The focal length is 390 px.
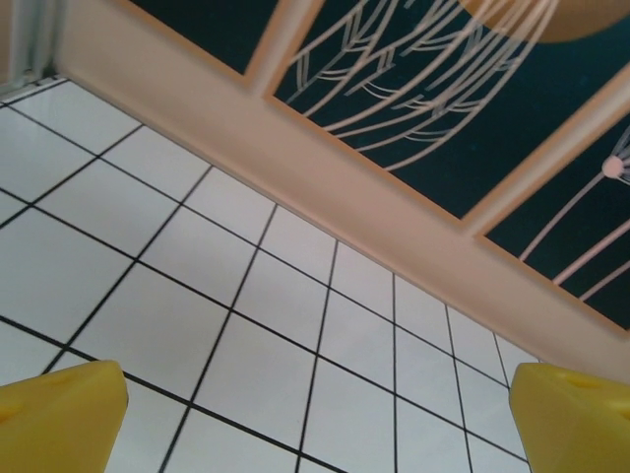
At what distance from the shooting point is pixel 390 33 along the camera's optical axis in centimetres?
42.9

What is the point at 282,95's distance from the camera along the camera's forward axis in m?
0.488

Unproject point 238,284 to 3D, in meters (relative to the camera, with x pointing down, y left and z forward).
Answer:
(0.047, 0.078, 0.407)

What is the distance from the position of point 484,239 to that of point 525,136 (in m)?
0.156

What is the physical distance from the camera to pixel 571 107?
0.443 metres

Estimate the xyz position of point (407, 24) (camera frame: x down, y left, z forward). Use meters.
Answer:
(-0.234, -0.102, 0.421)

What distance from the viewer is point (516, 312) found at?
2.062 feet

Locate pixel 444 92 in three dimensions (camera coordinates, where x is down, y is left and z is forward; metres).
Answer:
(-0.172, -0.154, 0.456)

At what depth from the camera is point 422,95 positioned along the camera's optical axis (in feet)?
1.512

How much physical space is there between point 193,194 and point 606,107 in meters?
0.485

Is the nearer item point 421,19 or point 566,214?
point 421,19

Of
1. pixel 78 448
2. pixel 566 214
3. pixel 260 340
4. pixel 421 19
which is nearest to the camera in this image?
pixel 78 448

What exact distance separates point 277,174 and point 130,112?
0.678 feet

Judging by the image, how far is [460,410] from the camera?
457 mm

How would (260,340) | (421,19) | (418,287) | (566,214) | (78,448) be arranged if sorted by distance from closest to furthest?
(78,448) → (260,340) → (421,19) → (566,214) → (418,287)

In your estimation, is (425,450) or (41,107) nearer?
(425,450)

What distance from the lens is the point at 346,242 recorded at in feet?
1.856

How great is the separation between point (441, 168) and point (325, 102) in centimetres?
17.4

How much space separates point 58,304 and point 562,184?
0.567m

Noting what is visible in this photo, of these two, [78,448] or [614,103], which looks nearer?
[78,448]

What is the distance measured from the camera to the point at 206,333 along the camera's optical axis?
1.144 ft

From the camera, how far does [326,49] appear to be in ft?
1.474

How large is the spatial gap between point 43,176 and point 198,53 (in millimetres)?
231
